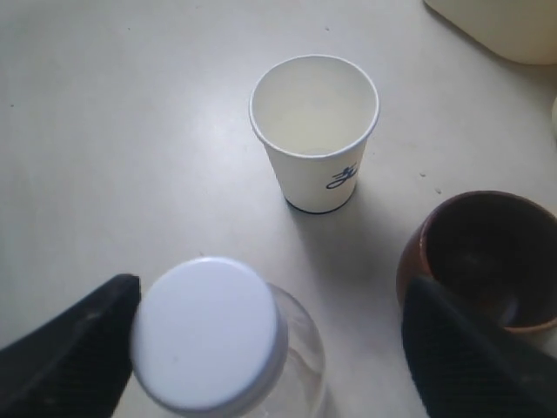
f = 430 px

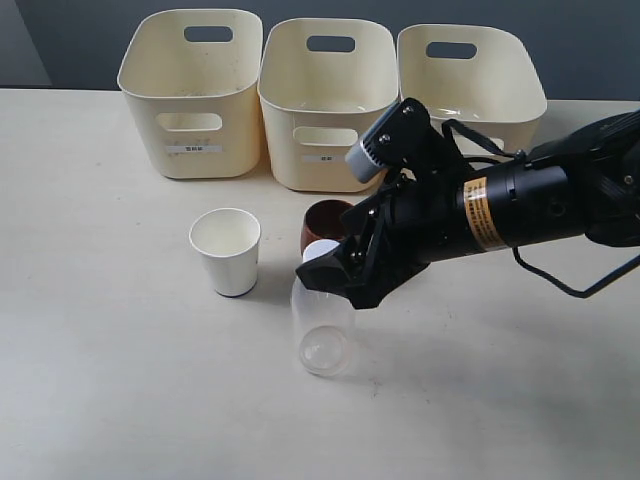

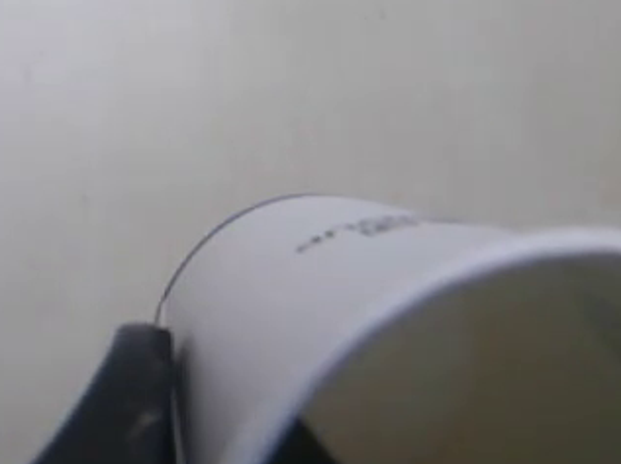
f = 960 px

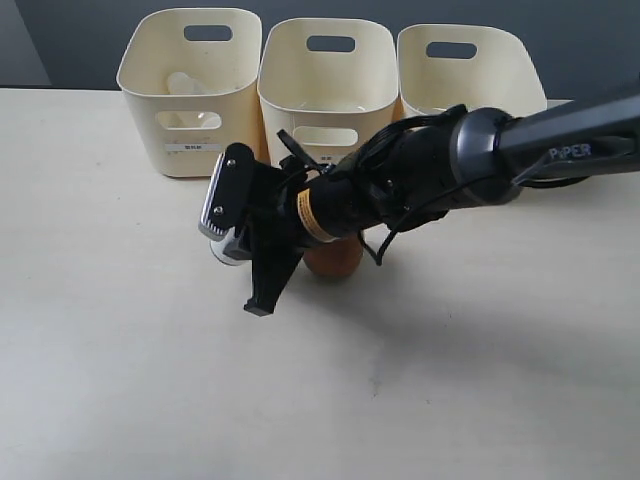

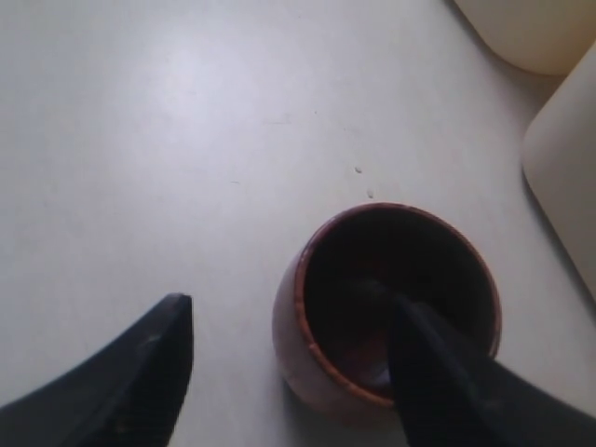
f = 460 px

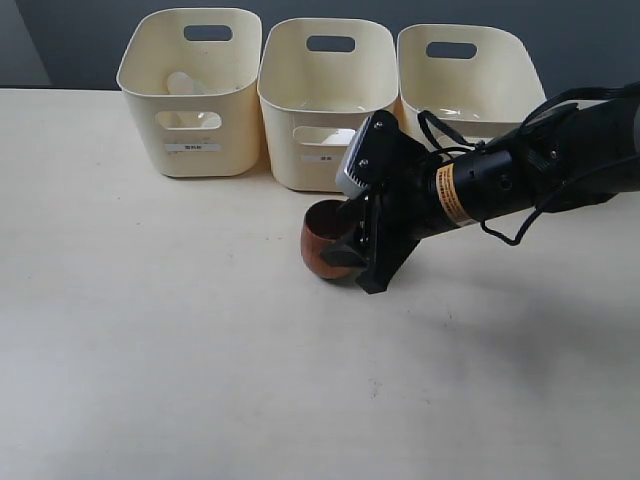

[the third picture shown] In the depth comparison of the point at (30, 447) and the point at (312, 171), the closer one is the point at (30, 447).
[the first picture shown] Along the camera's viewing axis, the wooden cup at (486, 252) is 235 millimeters out.
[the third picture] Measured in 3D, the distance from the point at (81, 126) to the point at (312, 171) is 54 millimeters.
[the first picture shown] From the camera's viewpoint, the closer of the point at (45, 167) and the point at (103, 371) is the point at (103, 371).
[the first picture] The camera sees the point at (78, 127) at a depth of 368 millimeters.
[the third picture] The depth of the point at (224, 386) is 100 millimeters.
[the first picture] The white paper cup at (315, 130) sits 310 millimeters from the camera.
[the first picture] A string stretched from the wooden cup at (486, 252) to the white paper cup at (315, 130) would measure 138 millimeters.
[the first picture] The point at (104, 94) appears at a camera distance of 386 millimeters.
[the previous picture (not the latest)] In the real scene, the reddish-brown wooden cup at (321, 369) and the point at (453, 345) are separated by 54 millimeters, point to point.
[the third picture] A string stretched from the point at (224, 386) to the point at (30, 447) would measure 96 millimeters.
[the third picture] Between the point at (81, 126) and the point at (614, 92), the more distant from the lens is the point at (614, 92).
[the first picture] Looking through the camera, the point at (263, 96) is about 256 millimeters away.
